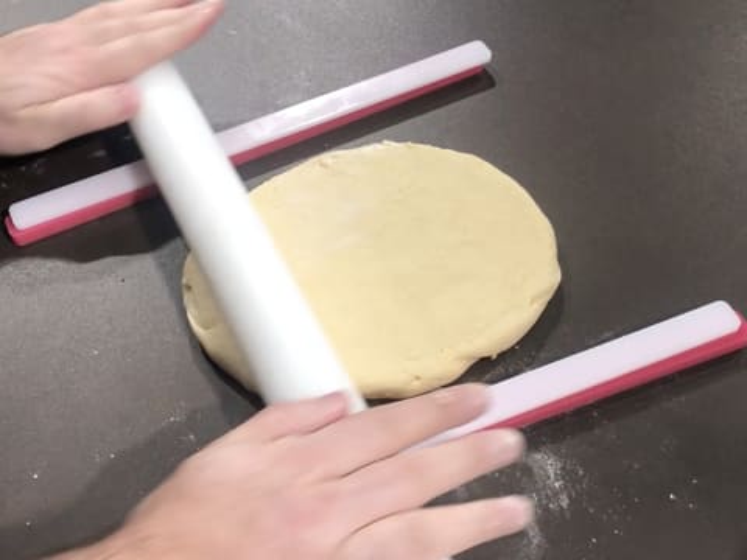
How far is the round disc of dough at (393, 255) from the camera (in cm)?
86.7
